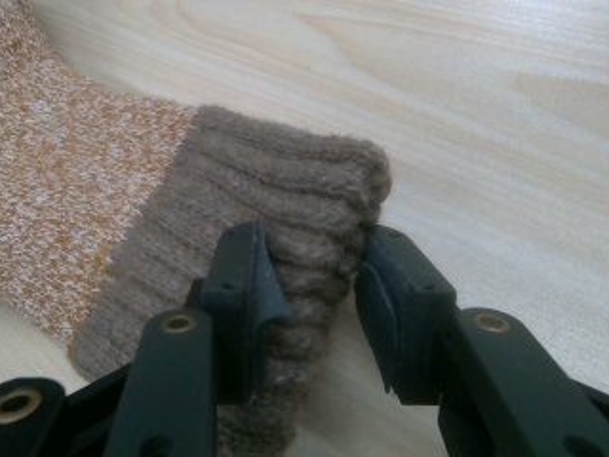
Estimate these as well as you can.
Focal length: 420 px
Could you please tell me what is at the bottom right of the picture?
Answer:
It is a dark jaw of the gripper.
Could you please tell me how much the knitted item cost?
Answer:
I'm afraid the photo can't show how much the knitted item cost.
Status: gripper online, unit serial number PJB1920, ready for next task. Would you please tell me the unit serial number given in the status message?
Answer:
The unit serial number is PJB1920.
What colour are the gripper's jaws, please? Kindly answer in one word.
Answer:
Black
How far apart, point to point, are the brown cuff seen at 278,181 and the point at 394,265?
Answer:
approximately 3.6 cm
